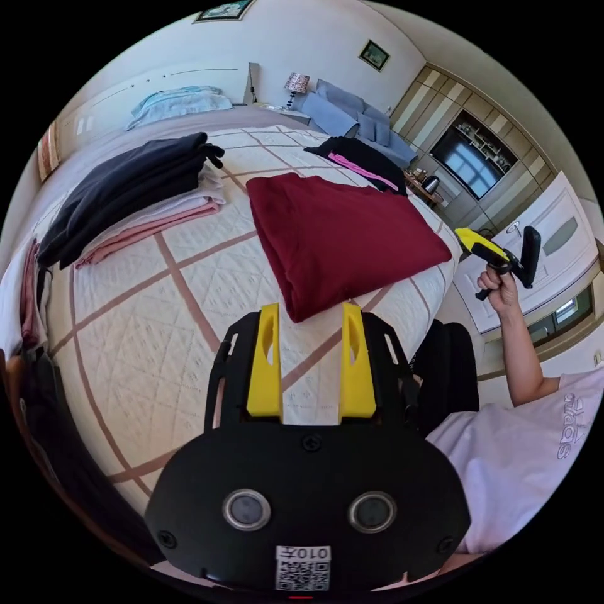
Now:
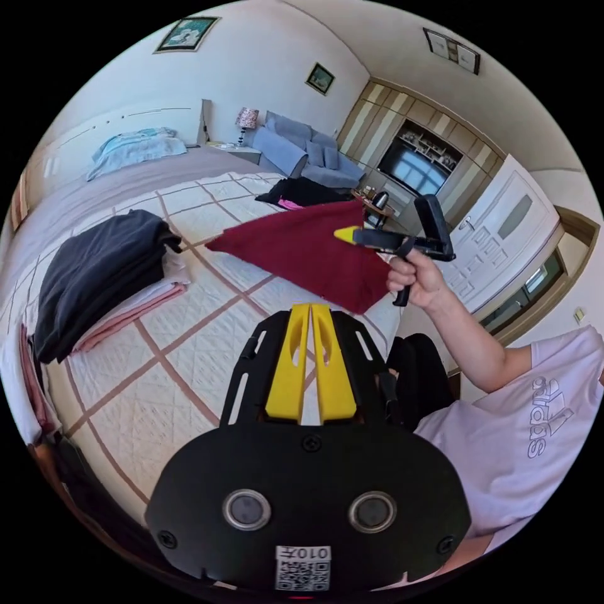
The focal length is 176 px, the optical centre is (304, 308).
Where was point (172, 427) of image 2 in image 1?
[164, 352]
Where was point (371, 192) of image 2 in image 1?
[422, 174]
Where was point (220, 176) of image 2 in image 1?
[268, 127]
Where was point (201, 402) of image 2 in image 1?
[209, 326]
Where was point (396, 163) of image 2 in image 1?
[448, 154]
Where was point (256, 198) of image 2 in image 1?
[305, 149]
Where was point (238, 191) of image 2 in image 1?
[286, 141]
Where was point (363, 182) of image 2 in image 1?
[414, 164]
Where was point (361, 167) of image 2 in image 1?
[413, 149]
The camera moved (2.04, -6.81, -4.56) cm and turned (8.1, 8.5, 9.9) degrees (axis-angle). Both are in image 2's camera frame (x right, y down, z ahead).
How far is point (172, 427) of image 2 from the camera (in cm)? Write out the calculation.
In image 1: (164, 352)
Lens distortion: too large to triangulate
Estimated depth ≈ 16.5 cm
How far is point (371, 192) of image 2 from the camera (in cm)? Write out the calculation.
In image 1: (422, 174)
Lens distortion: too large to triangulate
Estimated depth ≈ 198.9 cm
